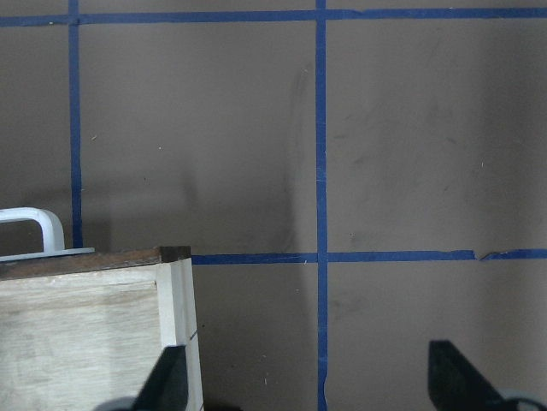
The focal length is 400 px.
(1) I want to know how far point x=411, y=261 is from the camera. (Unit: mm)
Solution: Approx. 402 mm.
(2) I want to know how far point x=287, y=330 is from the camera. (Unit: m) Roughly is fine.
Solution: Approx. 0.40 m.
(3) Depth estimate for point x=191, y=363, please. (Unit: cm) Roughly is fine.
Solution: Approx. 27 cm.
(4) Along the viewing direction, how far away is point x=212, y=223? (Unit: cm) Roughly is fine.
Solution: Approx. 40 cm.
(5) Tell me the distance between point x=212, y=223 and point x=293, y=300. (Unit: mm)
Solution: Approx. 113 mm.
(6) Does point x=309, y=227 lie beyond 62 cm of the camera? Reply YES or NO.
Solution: NO.
